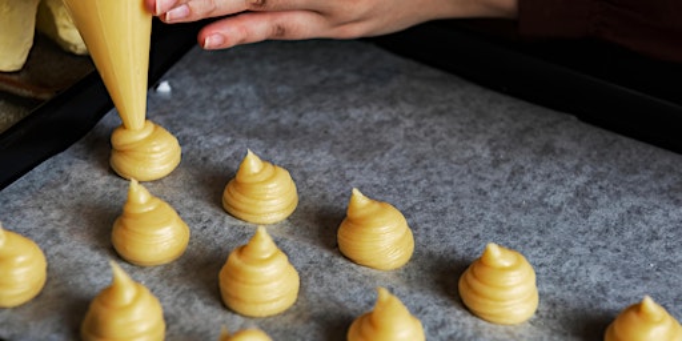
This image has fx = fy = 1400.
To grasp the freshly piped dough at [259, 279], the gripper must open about 37 mm.
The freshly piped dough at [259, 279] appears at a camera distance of 659 mm.
